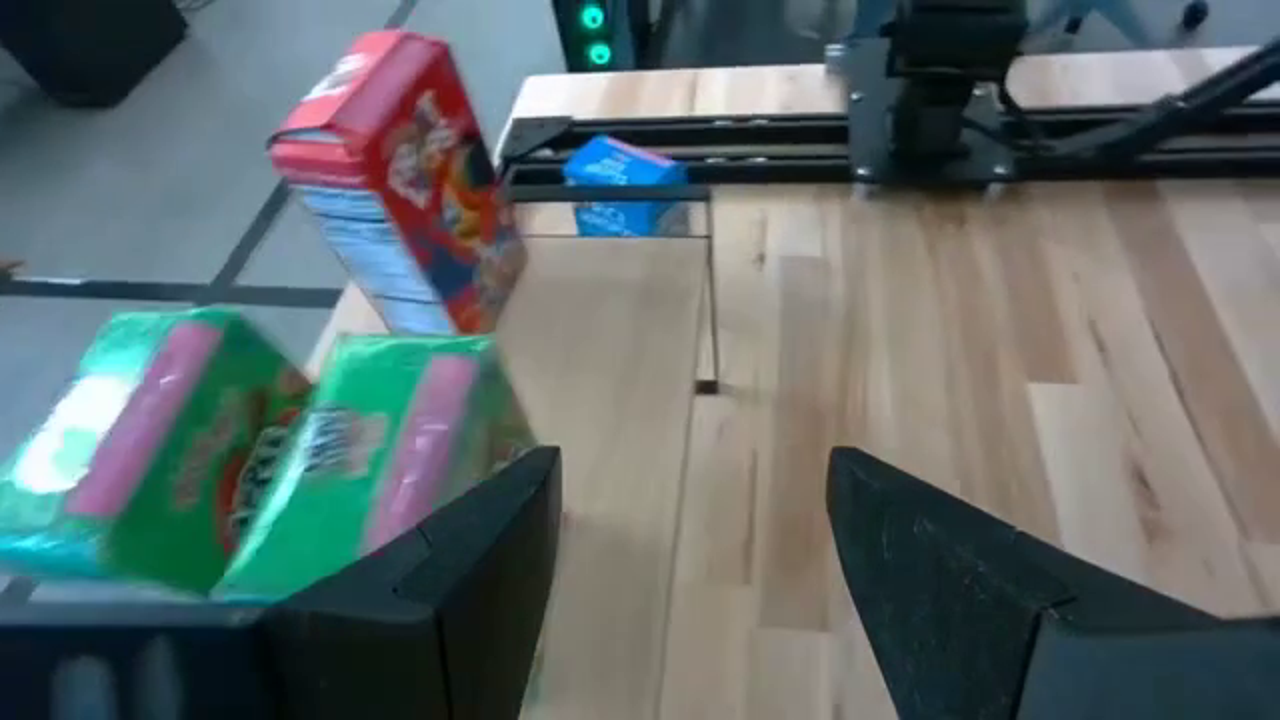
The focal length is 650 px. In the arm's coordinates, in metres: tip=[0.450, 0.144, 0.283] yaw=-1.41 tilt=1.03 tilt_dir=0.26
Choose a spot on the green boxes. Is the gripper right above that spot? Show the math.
Green boxes: pixel (383, 481)
Going straight down, the gripper lands: below the image
Gap right in the image ≈ -0.071 m
Gap up in the image ≈ 0.014 m
Image right, in the arm's axes = (cos(yaw), sin(yaw)) = (cos(-1.41), sin(-1.41)) = (0.160, -0.987)
Image up, in the arm's axes = (-sin(yaw), cos(yaw)) = (0.987, 0.160)
Move = gap right * image right + gap up * image up = -0.071 * (0.160, -0.987) + 0.014 * (0.987, 0.160) = (0.002, 0.072) m
New position = tip + move = (0.450, 0.144) + (0.002, 0.072) = (0.452, 0.216) m
Length of the move = sqrt(0.002^2 + 0.072^2) = 0.072 m
Lined up (within 0.02 m)? 0.072 >= 0.02, so no
